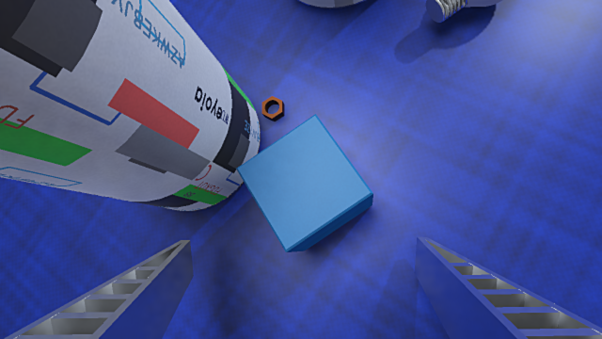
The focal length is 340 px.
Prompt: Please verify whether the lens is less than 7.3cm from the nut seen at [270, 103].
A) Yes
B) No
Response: B

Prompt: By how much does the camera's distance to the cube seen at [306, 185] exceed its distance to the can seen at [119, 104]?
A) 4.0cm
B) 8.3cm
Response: A

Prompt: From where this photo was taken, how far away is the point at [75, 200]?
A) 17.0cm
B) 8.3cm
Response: A

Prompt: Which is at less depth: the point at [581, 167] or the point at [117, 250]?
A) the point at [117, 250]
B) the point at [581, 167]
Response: B

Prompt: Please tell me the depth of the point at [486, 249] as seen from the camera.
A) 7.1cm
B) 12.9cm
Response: B

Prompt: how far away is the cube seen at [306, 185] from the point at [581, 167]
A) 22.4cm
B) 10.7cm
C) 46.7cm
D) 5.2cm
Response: B

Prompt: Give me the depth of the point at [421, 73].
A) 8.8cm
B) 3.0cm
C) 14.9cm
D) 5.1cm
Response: C

